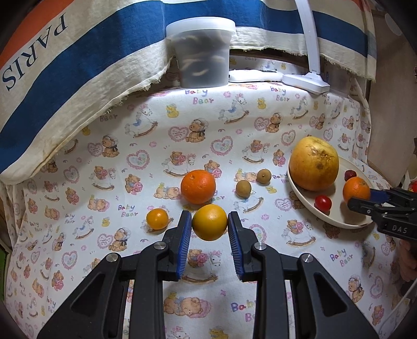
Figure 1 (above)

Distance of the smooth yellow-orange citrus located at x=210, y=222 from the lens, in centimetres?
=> 11 cm
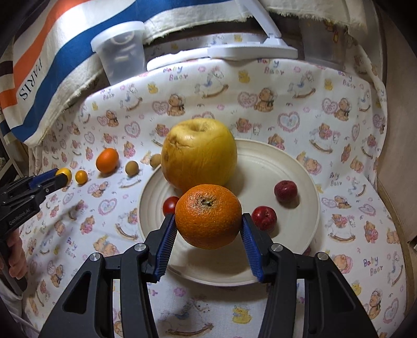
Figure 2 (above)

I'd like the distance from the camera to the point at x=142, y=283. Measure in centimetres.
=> 5 cm
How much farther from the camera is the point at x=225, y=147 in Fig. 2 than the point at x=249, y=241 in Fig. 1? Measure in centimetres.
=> 8 cm
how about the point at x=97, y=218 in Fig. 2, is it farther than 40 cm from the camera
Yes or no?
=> no
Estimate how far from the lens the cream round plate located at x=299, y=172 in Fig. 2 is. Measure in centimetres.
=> 17 cm
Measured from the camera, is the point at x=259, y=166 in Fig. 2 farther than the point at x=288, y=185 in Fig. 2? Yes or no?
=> yes
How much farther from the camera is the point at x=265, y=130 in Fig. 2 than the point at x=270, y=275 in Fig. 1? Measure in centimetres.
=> 17 cm
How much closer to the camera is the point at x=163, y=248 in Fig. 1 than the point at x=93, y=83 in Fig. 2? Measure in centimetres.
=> 16 cm
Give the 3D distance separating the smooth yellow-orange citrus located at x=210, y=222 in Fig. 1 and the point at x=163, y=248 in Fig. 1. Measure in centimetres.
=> 4 cm
